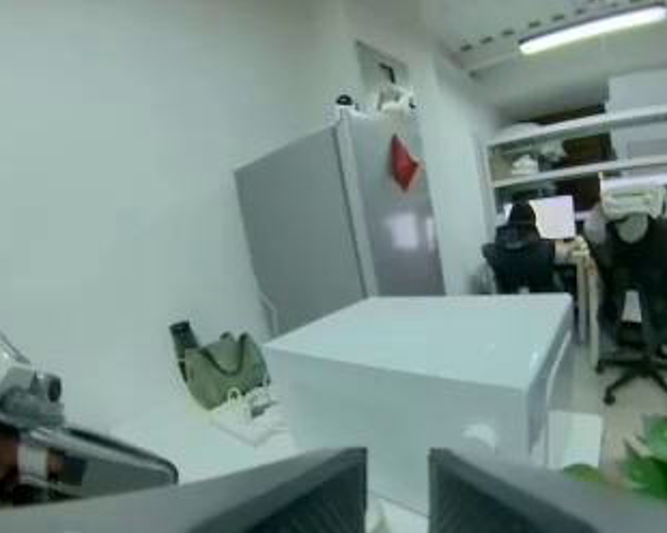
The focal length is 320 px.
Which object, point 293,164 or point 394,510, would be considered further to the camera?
point 293,164

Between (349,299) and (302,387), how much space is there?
491 millimetres

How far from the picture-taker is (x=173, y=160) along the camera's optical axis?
44.45 inches

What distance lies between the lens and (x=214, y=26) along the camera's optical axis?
1.231 m

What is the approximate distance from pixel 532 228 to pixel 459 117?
145.6cm

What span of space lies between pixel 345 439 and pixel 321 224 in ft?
2.192

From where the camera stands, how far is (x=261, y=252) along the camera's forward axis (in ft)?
4.033

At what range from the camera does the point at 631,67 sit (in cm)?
218.3

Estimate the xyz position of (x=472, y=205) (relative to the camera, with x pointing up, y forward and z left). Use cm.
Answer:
(57.1, 272.5, -122.2)

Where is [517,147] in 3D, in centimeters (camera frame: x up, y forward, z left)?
(130.4, 299.5, -187.4)

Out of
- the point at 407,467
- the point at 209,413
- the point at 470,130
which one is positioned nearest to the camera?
the point at 407,467

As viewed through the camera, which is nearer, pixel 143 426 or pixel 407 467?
pixel 407 467

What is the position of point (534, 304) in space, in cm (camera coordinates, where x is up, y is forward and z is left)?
(-5.4, 43.7, -30.8)

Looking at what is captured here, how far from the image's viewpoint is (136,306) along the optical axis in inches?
40.14

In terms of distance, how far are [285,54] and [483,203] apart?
225.3 cm

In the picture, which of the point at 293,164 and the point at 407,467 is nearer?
the point at 407,467

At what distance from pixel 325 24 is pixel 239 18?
492 millimetres

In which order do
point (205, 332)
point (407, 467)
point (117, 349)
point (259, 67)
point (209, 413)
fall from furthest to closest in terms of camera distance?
point (259, 67) → point (205, 332) → point (117, 349) → point (209, 413) → point (407, 467)

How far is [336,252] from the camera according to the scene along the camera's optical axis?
97.5 centimetres

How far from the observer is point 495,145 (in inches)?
117.16

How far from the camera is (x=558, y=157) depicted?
3.394m

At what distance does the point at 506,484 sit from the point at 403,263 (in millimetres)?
978

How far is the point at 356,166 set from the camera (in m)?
0.884
